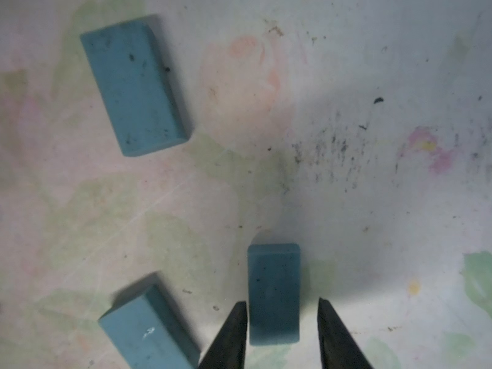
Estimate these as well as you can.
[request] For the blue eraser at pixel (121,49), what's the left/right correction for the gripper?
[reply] left: 6.1cm
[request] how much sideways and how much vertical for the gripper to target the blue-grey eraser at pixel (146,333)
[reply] left: 6.1cm, down: 1.1cm
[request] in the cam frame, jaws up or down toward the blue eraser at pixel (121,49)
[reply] up
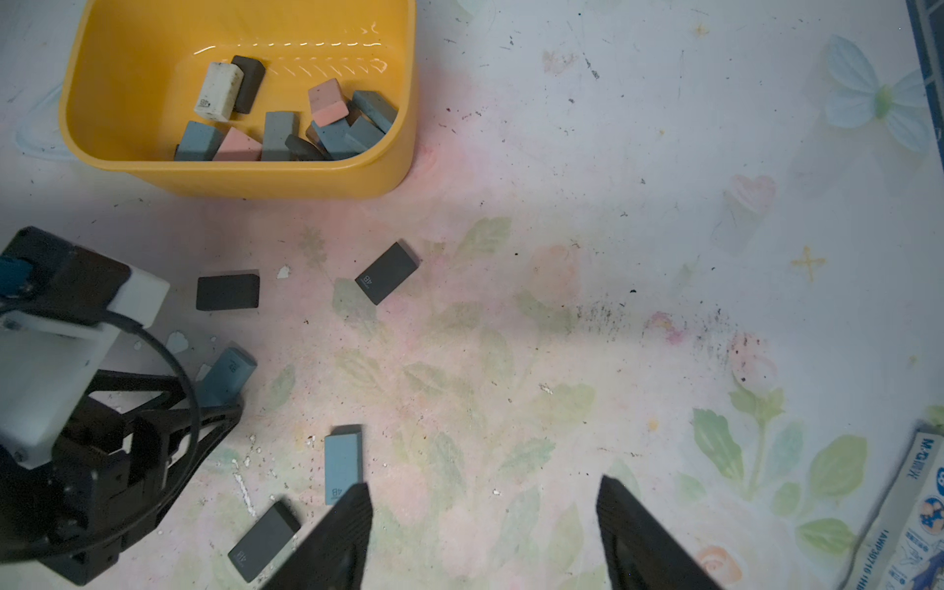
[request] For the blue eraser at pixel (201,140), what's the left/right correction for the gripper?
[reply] left: 22.6cm
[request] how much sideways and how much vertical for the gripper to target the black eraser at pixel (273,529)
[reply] left: 14.7cm, down: 15.3cm
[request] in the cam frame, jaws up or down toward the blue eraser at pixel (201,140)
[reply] up
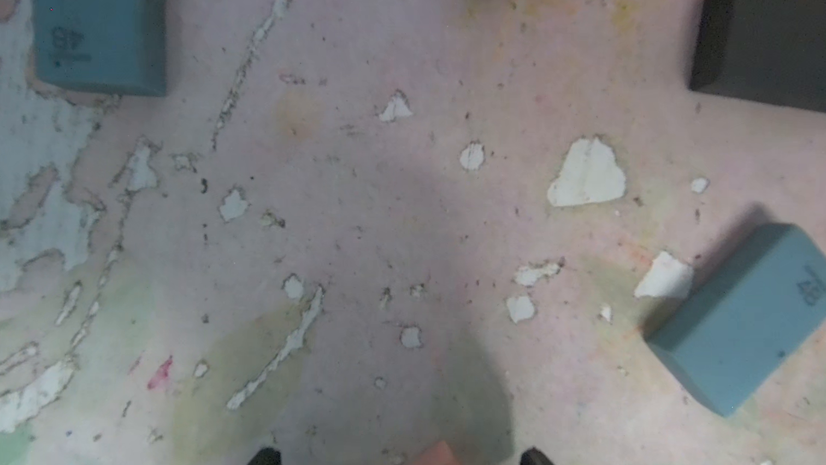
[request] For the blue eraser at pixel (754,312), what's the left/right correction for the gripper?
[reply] right: 8.8cm
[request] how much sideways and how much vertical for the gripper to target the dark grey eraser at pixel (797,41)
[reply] right: 9.3cm, up: 8.7cm
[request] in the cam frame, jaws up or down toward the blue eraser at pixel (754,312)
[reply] up
